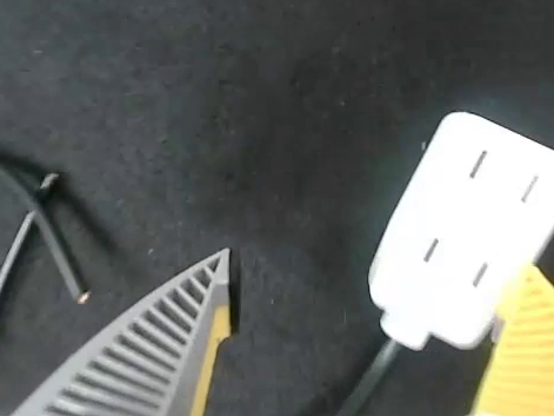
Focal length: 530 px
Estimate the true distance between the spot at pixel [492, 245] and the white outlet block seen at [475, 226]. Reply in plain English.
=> Roughly 5 millimeters in a straight line.
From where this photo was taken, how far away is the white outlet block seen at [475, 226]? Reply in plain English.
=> Estimated at 122 millimeters.
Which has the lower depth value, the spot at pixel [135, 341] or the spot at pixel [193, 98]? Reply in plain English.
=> The spot at pixel [135, 341] is nearer the lens.
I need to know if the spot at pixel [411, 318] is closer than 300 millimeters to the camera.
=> Yes.
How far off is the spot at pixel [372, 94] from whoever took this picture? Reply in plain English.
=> Somewhere near 141 millimeters.
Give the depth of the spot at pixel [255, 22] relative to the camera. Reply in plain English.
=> It's roughly 142 millimeters from the lens.
